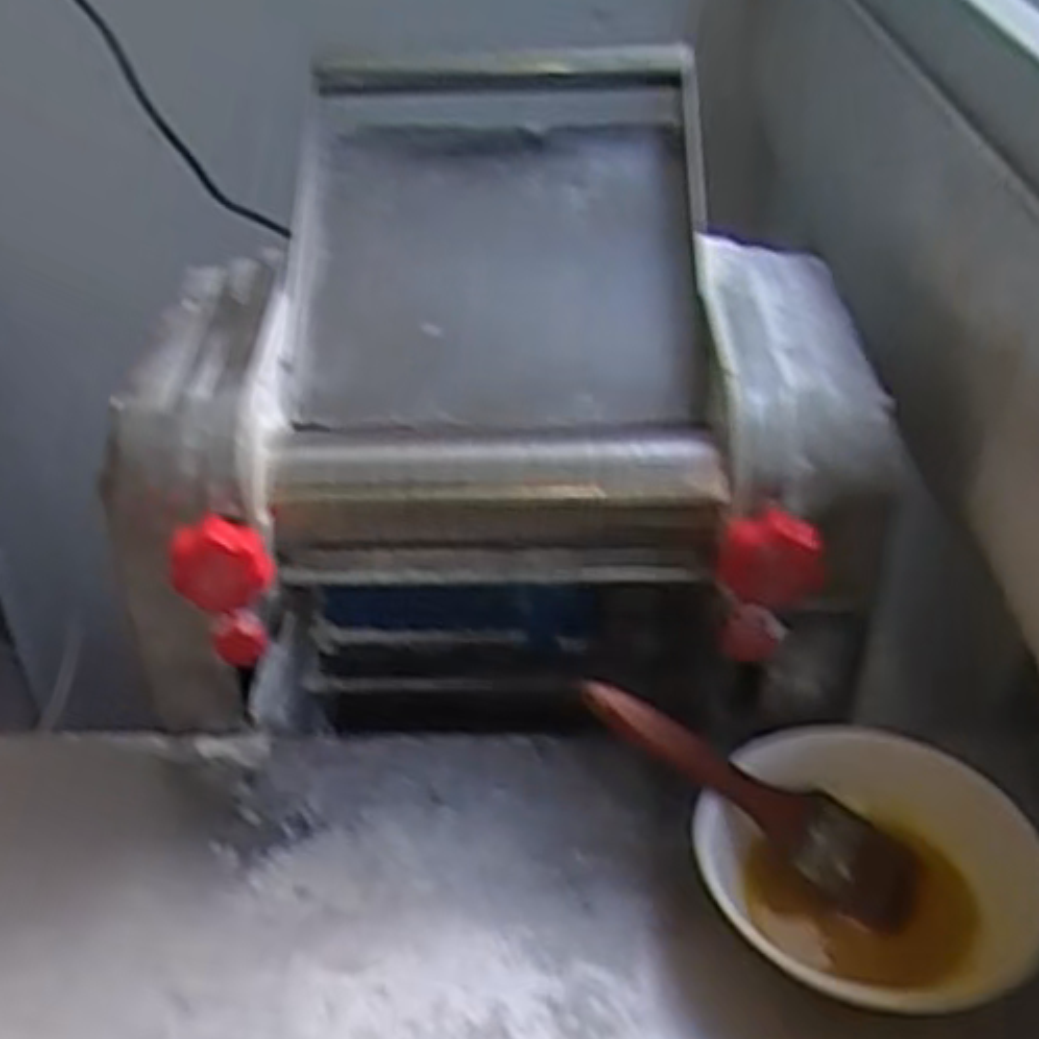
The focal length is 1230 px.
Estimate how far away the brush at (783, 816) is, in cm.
57.0
